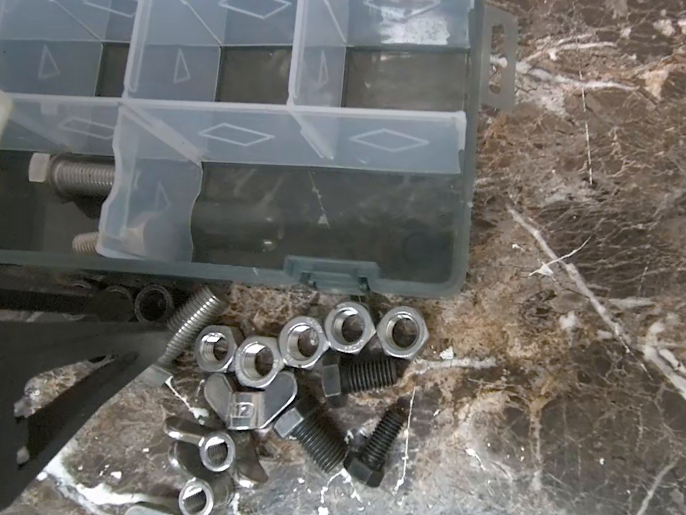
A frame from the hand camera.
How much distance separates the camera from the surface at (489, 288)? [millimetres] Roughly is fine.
212 millimeters
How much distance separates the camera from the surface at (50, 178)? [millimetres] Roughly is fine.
273 millimeters
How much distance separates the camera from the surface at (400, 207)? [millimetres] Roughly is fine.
235 millimeters
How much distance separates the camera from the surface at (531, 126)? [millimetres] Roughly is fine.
222 millimeters
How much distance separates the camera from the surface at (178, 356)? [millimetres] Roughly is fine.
258 millimeters
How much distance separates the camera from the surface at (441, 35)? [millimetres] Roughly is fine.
234 millimeters
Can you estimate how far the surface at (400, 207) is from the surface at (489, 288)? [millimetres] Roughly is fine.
61 millimeters
